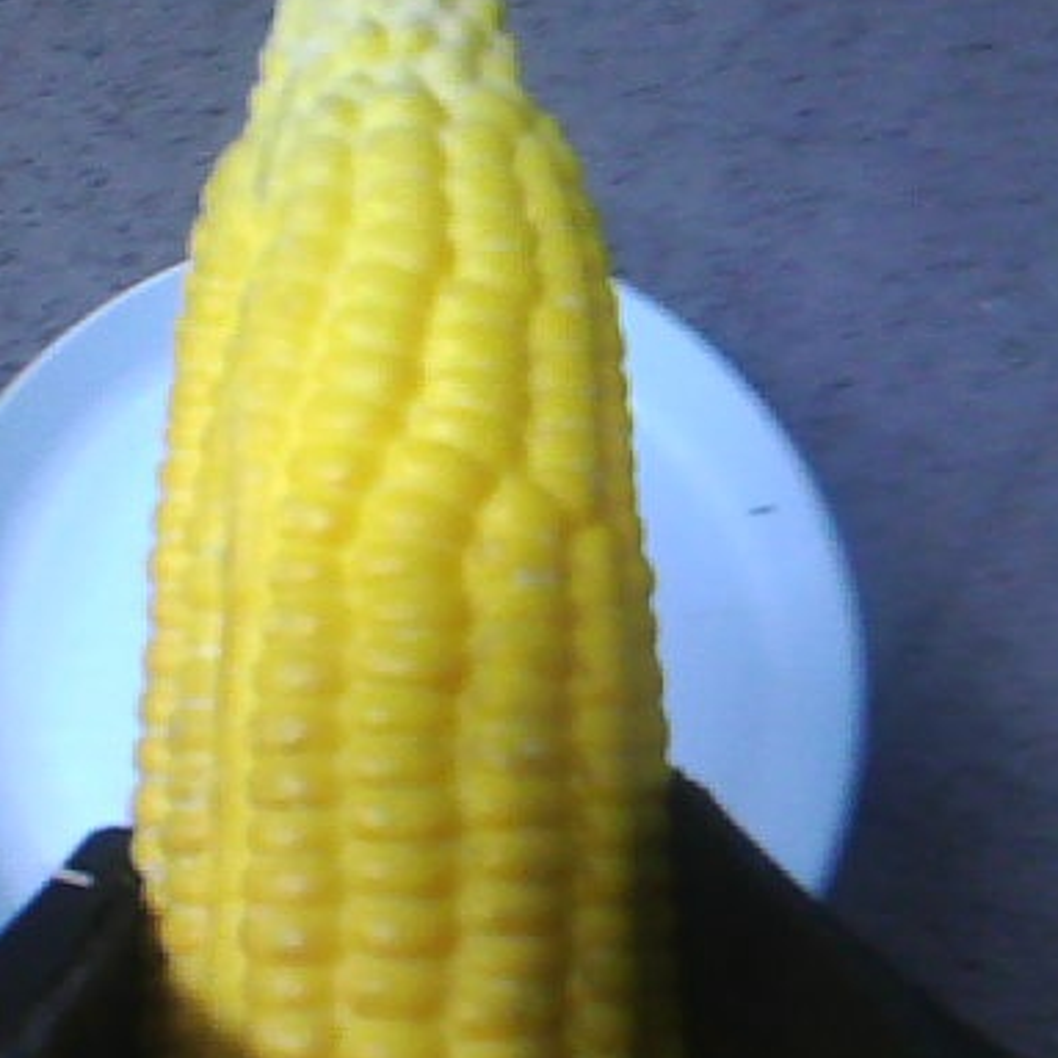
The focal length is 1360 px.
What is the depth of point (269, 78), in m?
0.117
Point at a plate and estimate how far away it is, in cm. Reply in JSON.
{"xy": [23, 595], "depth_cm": 28.9}
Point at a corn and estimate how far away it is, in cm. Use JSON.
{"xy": [399, 843], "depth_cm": 8.8}
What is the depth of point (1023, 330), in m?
0.282
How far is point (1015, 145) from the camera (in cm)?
29.8
